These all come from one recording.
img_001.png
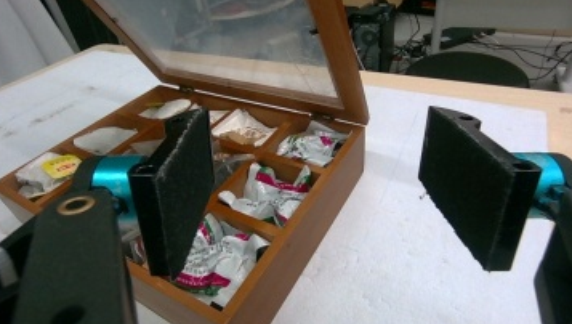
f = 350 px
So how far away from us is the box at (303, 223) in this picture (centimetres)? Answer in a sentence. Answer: The distance between the camera and the box at (303, 223) comes out to 23 cm.
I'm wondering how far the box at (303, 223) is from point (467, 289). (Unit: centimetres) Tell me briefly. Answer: Straight-line distance, point (467, 289) to the box at (303, 223): 12 cm.
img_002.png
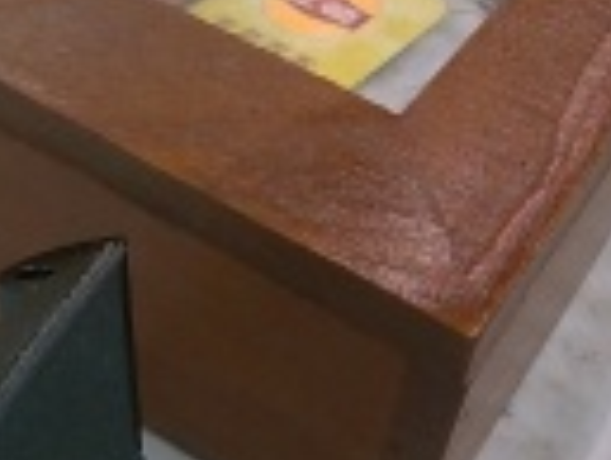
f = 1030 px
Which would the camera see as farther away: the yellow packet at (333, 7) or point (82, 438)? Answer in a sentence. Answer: Of the pair the yellow packet at (333, 7) and point (82, 438), the one farther out is the yellow packet at (333, 7).
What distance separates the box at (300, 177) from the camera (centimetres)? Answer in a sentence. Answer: Relative to the camera, the box at (300, 177) sits at a depth of 11 cm.
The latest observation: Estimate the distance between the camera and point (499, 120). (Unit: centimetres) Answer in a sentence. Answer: Seen from the camera, point (499, 120) lies at a depth of 12 cm.
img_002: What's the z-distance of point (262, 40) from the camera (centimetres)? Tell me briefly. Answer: The camera is separated from point (262, 40) by 14 cm.
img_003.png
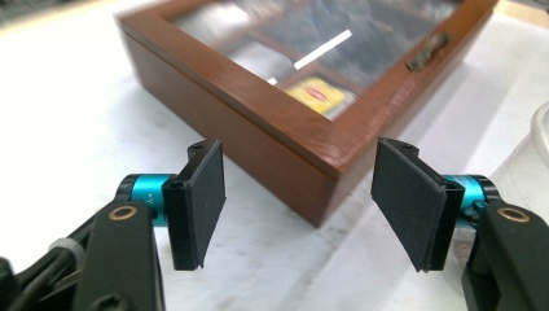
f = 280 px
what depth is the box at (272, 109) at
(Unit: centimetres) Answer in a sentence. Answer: By my estimate, the box at (272, 109) is 15 cm from the camera.
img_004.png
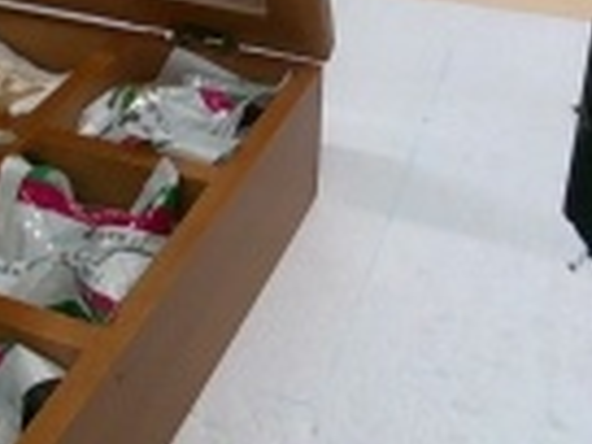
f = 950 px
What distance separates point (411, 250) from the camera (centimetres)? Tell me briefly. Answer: The camera depth at point (411, 250) is 30 cm.
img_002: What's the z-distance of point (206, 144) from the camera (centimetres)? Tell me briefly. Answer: Along the camera's viewing axis, point (206, 144) is 12 cm out.
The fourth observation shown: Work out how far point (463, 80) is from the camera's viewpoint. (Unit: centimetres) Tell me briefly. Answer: Along the camera's viewing axis, point (463, 80) is 39 cm out.
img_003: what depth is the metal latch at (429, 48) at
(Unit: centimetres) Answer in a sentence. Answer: The distance between the lens and the metal latch at (429, 48) is 19 cm.
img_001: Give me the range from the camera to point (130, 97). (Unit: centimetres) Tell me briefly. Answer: The distance between the lens and point (130, 97) is 52 cm.
